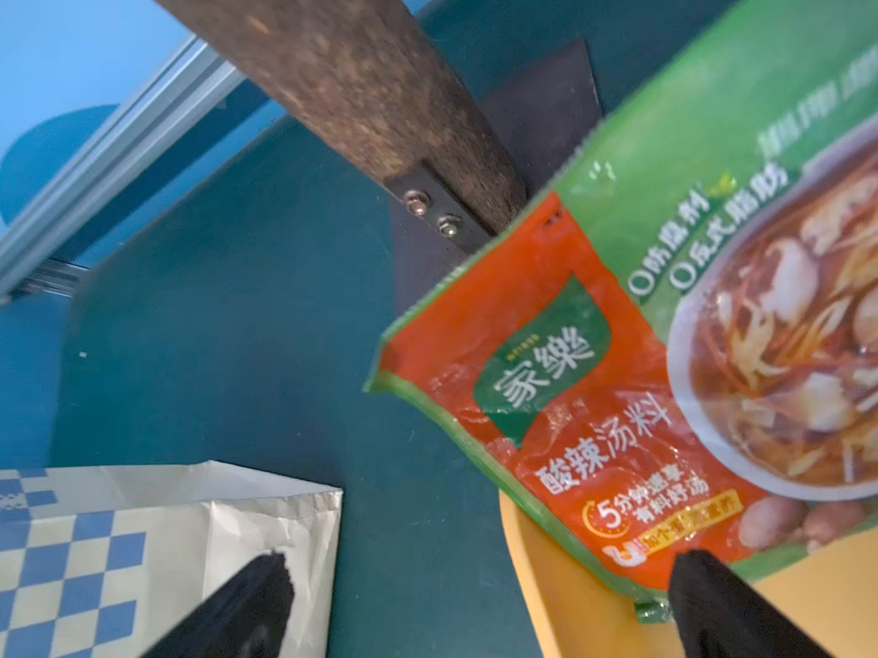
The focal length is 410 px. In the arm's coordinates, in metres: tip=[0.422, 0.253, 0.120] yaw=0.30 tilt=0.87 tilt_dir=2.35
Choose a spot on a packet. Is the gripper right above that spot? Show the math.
Packet: at (695, 361)
Spot straight below the gripper: (535, 554)
Offset right in the picture: about 0.051 m
Offset up in the picture: about 0.048 m
Picture right, in the arm's axes = (cos(yaw), sin(yaw)) = (cos(0.30), sin(0.30)) = (0.955, 0.296)
Picture up, in the arm's axes = (-sin(yaw), cos(yaw)) = (-0.296, 0.955)
Move = offset right * picture right + offset up * picture up = 0.051 * (0.955, 0.296) + 0.048 * (-0.296, 0.955) = (0.034, 0.061) m
New position = tip + move = (0.422, 0.253) + (0.034, 0.061) = (0.456, 0.314) m
Length of the move = sqrt(0.034^2 + 0.061^2) = 0.070 m
Lined up (within 0.02 m)? 0.070 >= 0.02, so no
